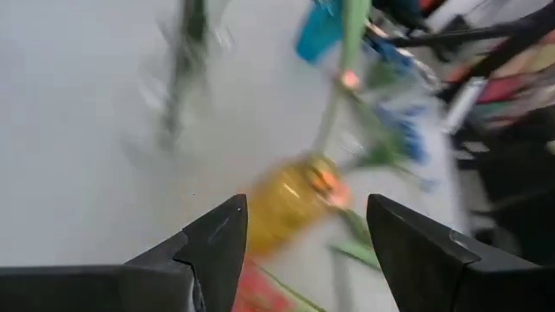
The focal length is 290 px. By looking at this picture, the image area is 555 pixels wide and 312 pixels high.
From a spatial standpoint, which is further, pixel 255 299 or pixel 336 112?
pixel 336 112

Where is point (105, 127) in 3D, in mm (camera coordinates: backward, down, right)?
(-263, -26, -158)

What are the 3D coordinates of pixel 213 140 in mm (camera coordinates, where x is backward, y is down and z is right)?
(-317, -17, -71)

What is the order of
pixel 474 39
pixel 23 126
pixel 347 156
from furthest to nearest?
pixel 474 39 → pixel 347 156 → pixel 23 126

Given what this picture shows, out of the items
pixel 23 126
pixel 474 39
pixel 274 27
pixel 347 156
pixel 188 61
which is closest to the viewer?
pixel 188 61

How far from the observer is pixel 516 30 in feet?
1.920

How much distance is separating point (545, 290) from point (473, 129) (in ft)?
2.857

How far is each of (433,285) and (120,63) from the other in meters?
0.345

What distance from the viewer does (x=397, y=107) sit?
596mm

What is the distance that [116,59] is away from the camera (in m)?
0.309

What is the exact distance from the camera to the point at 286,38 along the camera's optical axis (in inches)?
20.43

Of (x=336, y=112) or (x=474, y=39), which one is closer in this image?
(x=336, y=112)

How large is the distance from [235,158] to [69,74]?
0.582 ft

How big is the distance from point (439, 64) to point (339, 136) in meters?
0.458

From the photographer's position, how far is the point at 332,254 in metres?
0.313

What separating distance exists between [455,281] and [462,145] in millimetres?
886

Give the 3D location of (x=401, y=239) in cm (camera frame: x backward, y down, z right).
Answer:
(-8.0, 2.4, 3.5)

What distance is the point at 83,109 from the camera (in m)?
0.262

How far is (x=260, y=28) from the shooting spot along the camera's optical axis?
494 millimetres

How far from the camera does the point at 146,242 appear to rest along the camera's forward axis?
22.6 cm

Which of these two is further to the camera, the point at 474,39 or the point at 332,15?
the point at 474,39

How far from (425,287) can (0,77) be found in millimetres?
333

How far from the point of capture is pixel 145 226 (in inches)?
9.17
